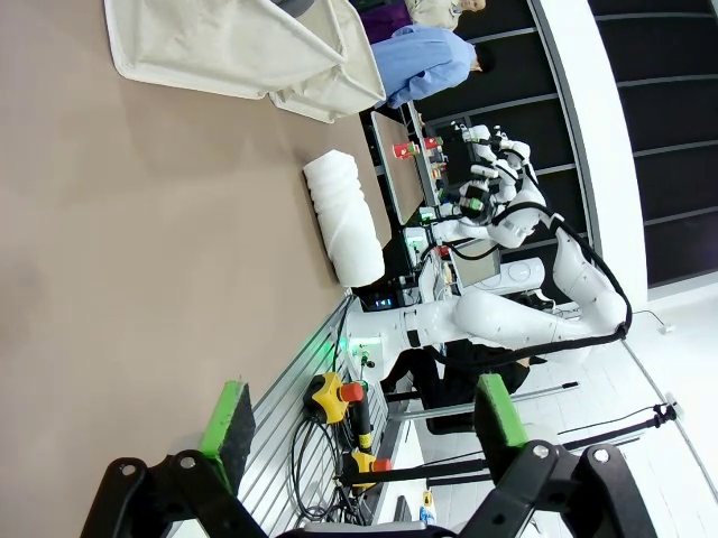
From the surface at [26, 168] to the surface at [496, 101] it is 4.75 m.
Taking depth into account, the surface at [57, 304] and the surface at [370, 314] are 0.88 m apart.
From the lens, the surface at [92, 131] is about 0.24 m away.
The surface at [496, 101] appears at a camera distance of 4.15 m.
The distance from the camera to the surface at [370, 314] is 1.05 m.
The camera's distance to the surface at [140, 348] comes out to 0.26 m.
